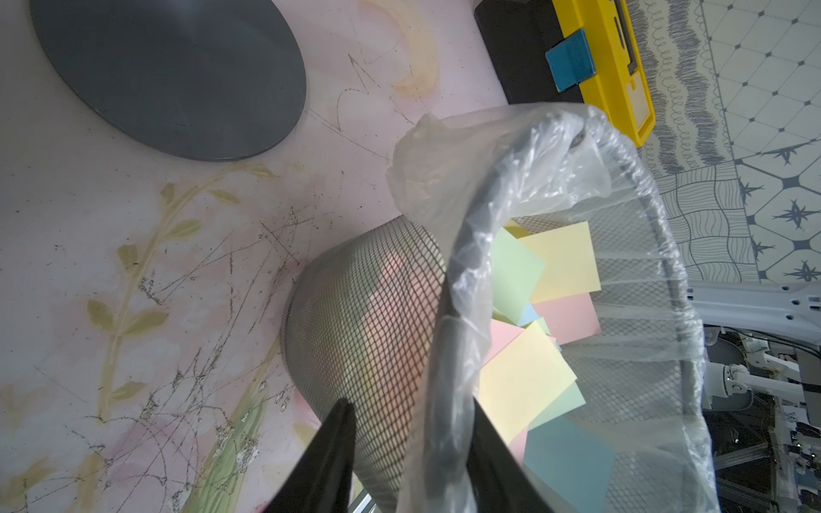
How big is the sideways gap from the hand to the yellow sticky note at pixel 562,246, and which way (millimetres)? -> right: 116 millimetres
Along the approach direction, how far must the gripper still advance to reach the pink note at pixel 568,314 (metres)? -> roughly 0.121 metres
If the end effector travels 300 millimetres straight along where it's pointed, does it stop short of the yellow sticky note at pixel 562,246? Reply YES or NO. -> NO
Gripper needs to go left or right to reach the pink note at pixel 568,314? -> right
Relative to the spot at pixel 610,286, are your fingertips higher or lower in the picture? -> lower
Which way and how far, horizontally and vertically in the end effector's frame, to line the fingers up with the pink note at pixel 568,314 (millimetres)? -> right: 130 millimetres and down: 57 millimetres
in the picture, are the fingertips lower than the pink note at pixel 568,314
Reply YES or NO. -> YES
